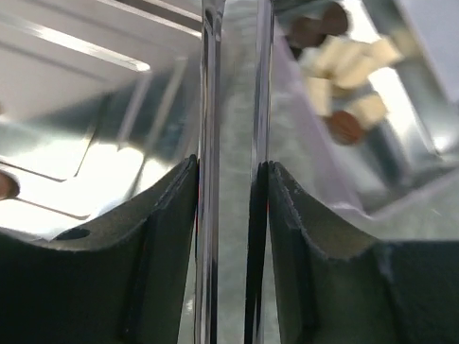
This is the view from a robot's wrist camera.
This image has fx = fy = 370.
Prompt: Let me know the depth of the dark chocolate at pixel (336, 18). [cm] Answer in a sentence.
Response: The camera sees the dark chocolate at pixel (336, 18) at a depth of 32.6 cm.

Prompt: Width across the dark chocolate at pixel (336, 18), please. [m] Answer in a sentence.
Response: The true width of the dark chocolate at pixel (336, 18) is 0.025 m.

